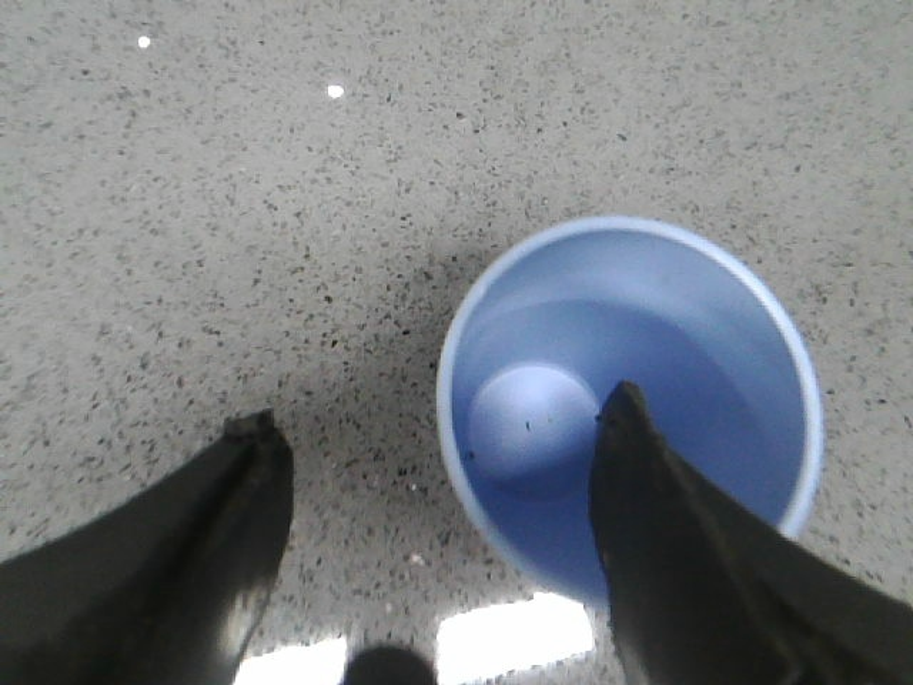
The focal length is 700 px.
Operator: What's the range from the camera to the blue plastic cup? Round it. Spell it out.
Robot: Twenty-four centimetres.
